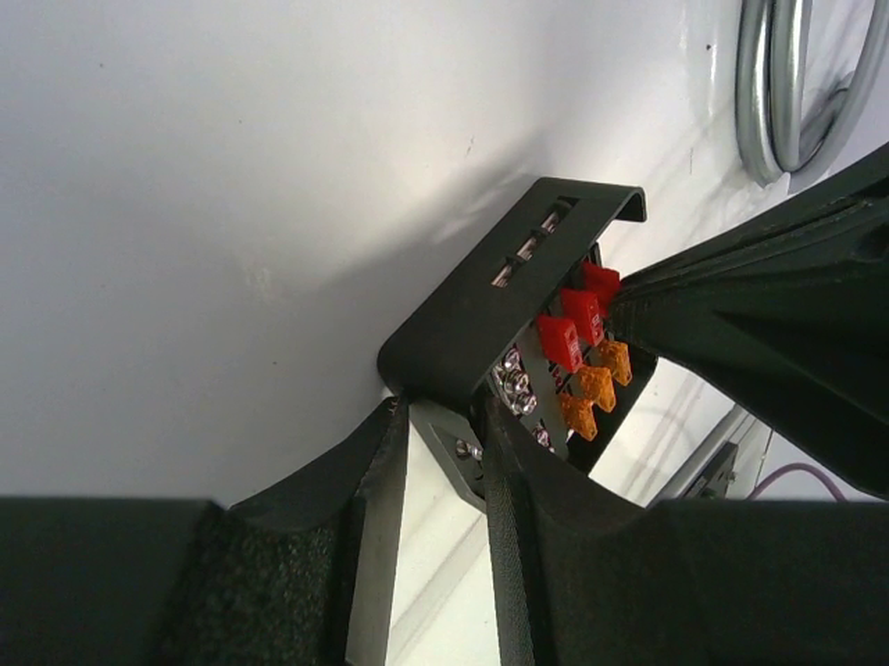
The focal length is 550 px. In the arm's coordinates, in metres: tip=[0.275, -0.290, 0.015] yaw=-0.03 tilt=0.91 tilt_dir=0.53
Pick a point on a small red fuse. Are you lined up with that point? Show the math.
Small red fuse: at (560, 343)
Spot straight below the gripper: (422, 400)
Gap right in the picture ≈ 0.031 m
Gap up in the picture ≈ 0.014 m
Picture right, in the arm's axes = (cos(yaw), sin(yaw)) = (cos(-0.03), sin(-0.03)) = (1.000, -0.030)
Picture up, in the arm's axes = (-sin(yaw), cos(yaw)) = (0.030, 1.000)
Move = gap right × picture right + gap up × picture up = 0.031 × (1.000, -0.030) + 0.014 × (0.030, 1.000) = (0.031, 0.013) m
Target = tip + move = (0.275, -0.290) + (0.031, 0.013) = (0.306, -0.277) m
Distance to move = √(0.031² + 0.013²) = 0.034 m
Lined up (within 0.02 m)? 0.034 ≥ 0.02, so no
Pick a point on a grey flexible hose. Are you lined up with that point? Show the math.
Grey flexible hose: at (775, 144)
Spot straight below the gripper: (422, 400)
Gap right in the picture ≈ 0.265 m
Gap up in the picture ≈ 0.047 m
Picture right, in the arm's axes = (cos(yaw), sin(yaw)) = (cos(-0.03), sin(-0.03)) = (1.000, -0.030)
Picture up, in the arm's axes = (-sin(yaw), cos(yaw)) = (0.030, 1.000)
Move = gap right × picture right + gap up × picture up = 0.265 × (1.000, -0.030) + 0.047 × (0.030, 1.000) = (0.266, 0.039) m
Target = tip + move = (0.275, -0.290) + (0.266, 0.039) = (0.541, -0.251) m
Distance to move = √(0.266² + 0.039²) = 0.269 m
Lined up (within 0.02 m)? 0.269 ≥ 0.02, so no
